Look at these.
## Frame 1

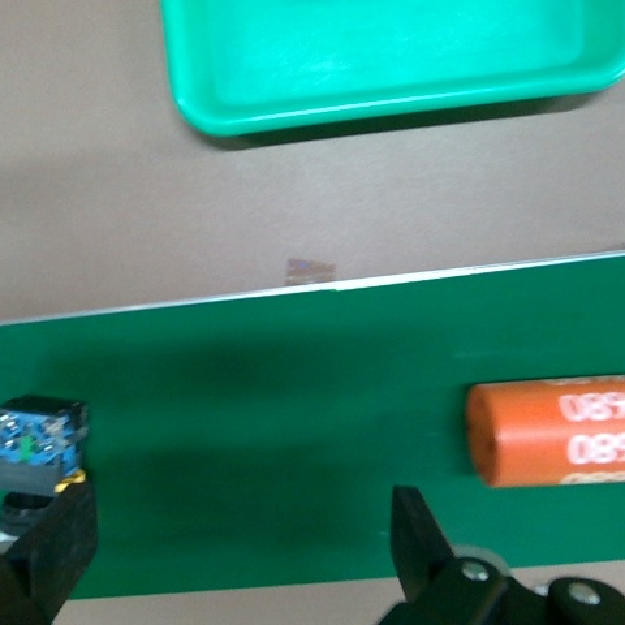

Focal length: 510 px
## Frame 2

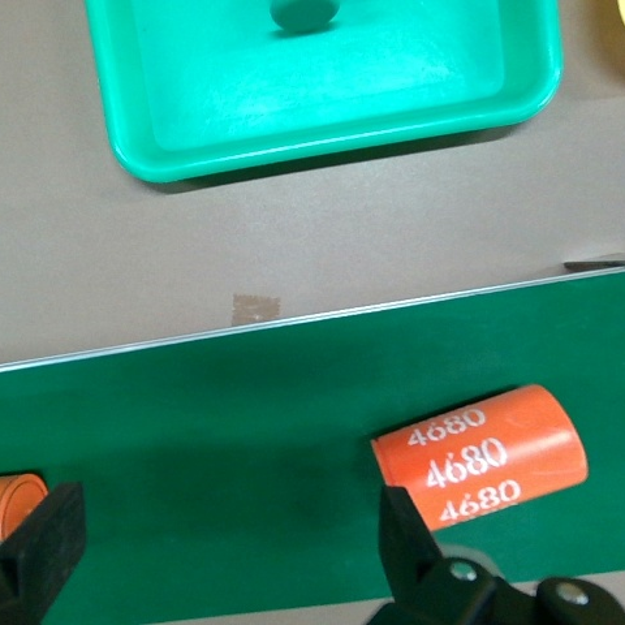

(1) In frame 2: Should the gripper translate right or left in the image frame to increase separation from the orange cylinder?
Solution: Left
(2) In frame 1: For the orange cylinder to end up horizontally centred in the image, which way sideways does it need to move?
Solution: Left
